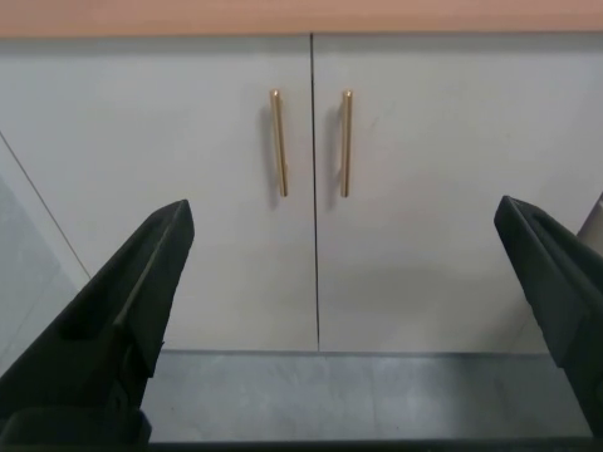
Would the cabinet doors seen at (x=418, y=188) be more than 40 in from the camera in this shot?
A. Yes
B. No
B
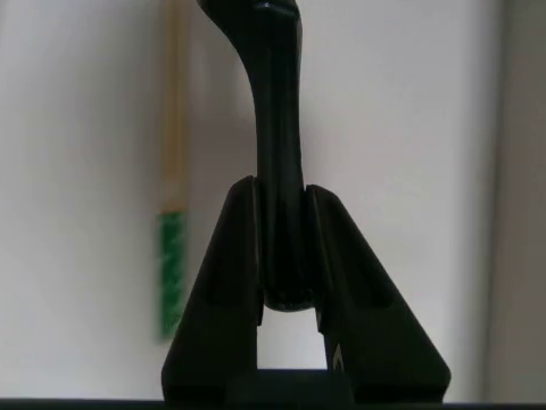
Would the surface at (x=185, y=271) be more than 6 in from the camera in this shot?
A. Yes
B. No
A
